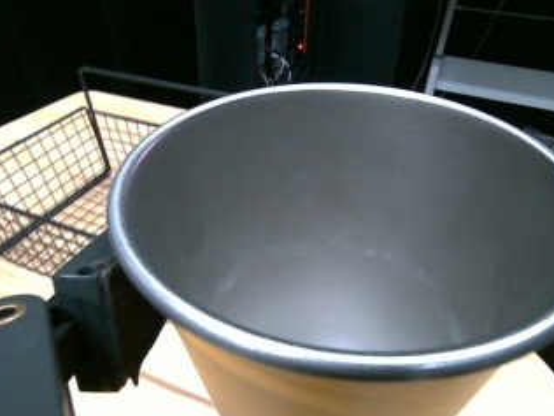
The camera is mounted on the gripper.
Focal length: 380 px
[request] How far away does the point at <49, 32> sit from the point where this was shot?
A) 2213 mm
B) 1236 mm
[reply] B
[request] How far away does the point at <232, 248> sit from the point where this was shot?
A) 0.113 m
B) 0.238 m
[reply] A
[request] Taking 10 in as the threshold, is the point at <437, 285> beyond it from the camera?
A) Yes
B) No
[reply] B
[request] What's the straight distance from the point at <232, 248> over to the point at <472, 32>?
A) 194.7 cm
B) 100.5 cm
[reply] A
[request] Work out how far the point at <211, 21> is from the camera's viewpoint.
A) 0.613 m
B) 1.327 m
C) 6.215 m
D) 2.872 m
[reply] B
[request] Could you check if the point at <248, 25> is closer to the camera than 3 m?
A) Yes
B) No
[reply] A
